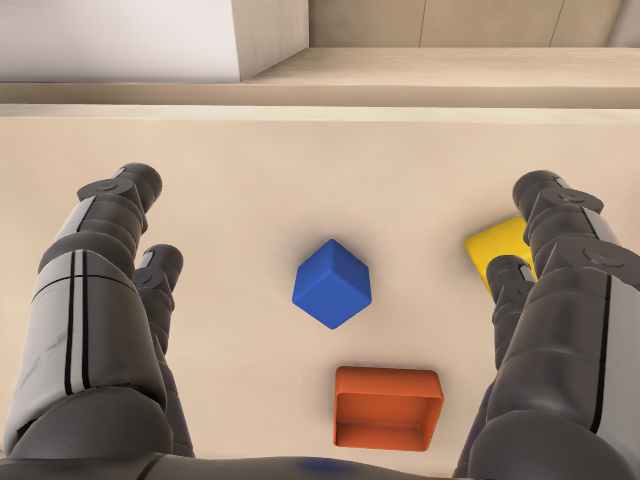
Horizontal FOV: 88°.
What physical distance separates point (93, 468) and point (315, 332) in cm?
34.4

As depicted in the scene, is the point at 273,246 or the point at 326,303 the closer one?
the point at 326,303

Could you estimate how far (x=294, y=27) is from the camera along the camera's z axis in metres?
0.74

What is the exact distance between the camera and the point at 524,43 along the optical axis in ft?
3.39

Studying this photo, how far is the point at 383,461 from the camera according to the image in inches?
20.23

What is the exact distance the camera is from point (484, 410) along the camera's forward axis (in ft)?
0.28

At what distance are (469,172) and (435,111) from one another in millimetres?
57

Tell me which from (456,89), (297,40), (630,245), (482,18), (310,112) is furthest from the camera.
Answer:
(482,18)

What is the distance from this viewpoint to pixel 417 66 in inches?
19.70

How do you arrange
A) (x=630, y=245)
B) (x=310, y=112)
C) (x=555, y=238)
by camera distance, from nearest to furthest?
(x=555, y=238)
(x=310, y=112)
(x=630, y=245)

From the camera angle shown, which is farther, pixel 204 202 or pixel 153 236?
pixel 153 236

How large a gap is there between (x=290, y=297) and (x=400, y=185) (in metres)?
0.16

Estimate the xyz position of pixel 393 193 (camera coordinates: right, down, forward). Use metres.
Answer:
(0.061, -0.038, 0.274)

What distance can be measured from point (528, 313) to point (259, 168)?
235mm

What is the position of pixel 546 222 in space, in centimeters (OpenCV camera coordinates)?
(6.2, -0.5, 9.1)

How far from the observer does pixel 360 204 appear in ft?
0.92

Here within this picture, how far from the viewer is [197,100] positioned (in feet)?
1.18

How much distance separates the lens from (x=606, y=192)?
0.864 ft

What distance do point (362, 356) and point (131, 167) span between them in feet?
1.09

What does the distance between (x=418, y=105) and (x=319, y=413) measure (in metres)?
0.41

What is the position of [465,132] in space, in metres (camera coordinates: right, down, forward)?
(0.107, -0.079, 0.245)

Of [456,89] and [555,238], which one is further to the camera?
[456,89]

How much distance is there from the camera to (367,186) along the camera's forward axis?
0.894 feet
